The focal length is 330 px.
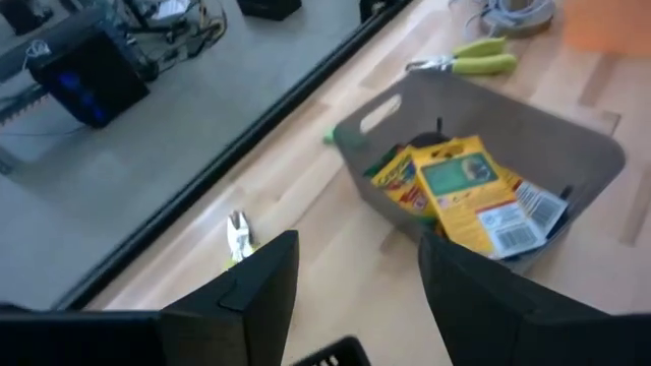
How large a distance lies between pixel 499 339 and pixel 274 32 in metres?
2.76

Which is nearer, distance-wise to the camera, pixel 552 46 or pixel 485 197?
pixel 485 197

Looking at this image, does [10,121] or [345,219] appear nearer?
[345,219]

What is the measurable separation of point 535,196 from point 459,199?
0.07 metres

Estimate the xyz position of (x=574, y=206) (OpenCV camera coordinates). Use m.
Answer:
(0.208, 0.018, 0.275)

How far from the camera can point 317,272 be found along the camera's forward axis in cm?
31.4

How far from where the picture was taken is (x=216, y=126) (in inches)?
76.80

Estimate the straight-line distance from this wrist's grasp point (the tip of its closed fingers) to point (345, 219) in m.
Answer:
0.23

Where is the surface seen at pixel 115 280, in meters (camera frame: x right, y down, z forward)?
(-0.239, 0.105, 0.366)

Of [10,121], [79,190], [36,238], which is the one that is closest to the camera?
[36,238]

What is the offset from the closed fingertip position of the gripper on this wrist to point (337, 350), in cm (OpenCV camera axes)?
(-0.4, 9.1, 11.0)

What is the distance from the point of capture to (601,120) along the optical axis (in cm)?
34.3

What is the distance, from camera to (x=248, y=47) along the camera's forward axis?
96.61 inches

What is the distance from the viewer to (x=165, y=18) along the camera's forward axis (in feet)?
9.43

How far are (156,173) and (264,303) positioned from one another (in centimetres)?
198.5

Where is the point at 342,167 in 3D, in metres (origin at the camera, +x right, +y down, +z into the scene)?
(0.016, -0.022, 0.389)

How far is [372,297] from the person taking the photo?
0.29 m

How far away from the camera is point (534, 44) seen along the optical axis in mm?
442

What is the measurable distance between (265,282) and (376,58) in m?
0.50

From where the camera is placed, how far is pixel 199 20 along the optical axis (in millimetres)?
2914

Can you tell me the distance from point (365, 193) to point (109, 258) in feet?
0.97

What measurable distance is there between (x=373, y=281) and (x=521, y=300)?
24.2cm

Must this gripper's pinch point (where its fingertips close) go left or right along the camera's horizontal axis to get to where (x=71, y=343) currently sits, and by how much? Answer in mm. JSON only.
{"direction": "left", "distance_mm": 39}

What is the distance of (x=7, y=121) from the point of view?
2.20 meters

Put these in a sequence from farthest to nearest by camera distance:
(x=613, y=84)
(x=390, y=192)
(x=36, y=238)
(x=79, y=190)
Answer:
(x=79, y=190) > (x=36, y=238) > (x=613, y=84) > (x=390, y=192)

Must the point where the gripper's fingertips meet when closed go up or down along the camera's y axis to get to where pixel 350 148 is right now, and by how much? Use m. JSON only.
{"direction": "up", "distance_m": 0.056}

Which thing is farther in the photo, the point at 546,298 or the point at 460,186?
the point at 460,186
